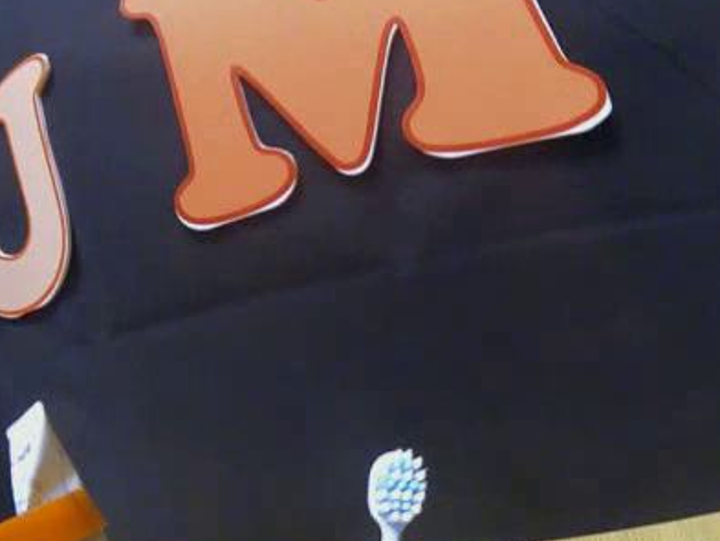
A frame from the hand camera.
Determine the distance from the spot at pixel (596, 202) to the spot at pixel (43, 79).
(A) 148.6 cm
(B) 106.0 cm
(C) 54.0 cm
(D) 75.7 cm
(C)
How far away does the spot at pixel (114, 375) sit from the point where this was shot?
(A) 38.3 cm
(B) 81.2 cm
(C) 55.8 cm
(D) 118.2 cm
(C)
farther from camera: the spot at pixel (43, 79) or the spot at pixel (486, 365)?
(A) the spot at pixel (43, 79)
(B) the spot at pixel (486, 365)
(A)
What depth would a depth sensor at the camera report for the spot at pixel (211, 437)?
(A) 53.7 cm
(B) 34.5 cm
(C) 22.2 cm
(A)
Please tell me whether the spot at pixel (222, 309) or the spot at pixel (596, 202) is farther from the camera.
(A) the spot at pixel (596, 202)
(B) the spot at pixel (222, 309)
(B)
